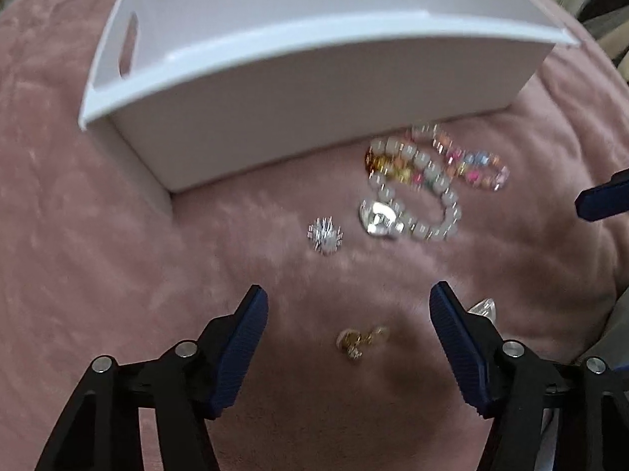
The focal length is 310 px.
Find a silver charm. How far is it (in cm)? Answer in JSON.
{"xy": [327, 237], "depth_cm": 17.4}
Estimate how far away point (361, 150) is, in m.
0.20
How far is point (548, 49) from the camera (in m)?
0.16
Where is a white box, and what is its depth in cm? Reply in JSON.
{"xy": [280, 43], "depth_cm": 9.9}
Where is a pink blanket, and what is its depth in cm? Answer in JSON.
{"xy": [383, 449], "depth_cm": 12.4}
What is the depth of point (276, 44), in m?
0.10
